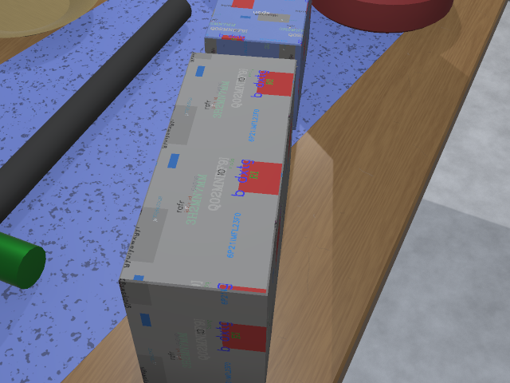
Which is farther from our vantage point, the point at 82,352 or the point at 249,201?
the point at 82,352

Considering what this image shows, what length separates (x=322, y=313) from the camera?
0.378m

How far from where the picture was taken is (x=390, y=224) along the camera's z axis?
1.398 feet

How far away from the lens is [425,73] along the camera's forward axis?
543mm

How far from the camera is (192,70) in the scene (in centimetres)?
38.1

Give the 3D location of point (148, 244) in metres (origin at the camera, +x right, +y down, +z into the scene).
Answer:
(-0.048, 0.024, 0.289)

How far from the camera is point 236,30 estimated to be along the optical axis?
1.466ft

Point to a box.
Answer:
[213,225]

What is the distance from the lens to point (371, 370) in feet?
3.343

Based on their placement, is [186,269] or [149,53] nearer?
[186,269]

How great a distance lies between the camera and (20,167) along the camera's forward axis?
0.427 meters

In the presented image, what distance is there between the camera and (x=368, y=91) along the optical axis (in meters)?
0.526

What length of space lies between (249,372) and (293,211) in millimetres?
139

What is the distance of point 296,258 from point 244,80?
116mm

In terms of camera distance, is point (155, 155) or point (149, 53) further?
point (149, 53)

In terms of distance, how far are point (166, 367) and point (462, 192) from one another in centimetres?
107.2

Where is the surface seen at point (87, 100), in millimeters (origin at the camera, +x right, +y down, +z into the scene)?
(-125, -67, 477)

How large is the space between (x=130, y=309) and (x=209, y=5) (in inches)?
15.76
